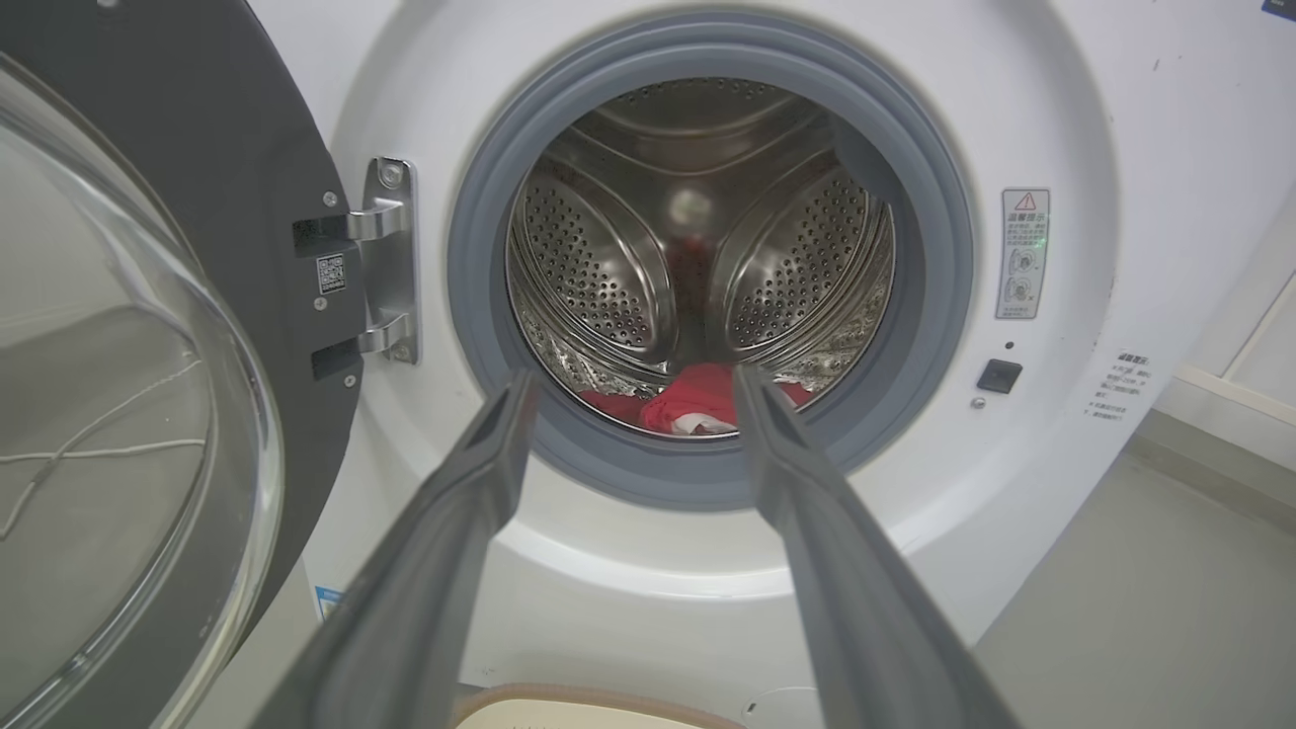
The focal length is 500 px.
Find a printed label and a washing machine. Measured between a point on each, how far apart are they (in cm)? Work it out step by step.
Printed label: at (1024, 200), depth ≈ 28.5 cm
Washing machine: at (919, 204), depth ≈ 29.1 cm
Gap across the image ≈ 6.0 cm
Depth gap = 29.1 - 28.5 = 0.6 cm
Straight-line distance = √(gap across the image² + depth gap²) = √(6.0² + 0.6²) = 6.0 cm
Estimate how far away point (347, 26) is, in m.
0.263
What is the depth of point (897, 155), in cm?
27.9
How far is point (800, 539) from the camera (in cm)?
7.0
